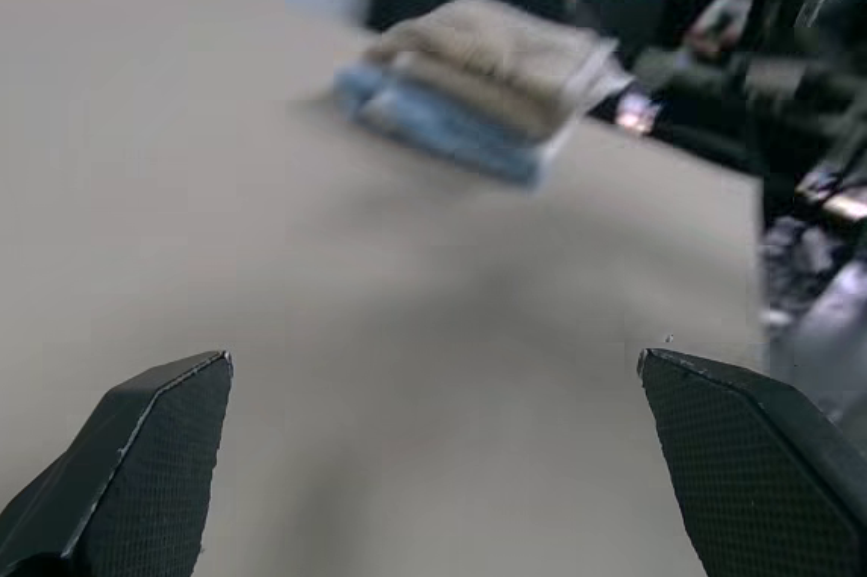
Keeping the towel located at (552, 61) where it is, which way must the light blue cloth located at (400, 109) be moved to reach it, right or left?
Right
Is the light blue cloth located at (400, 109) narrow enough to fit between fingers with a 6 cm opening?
Yes
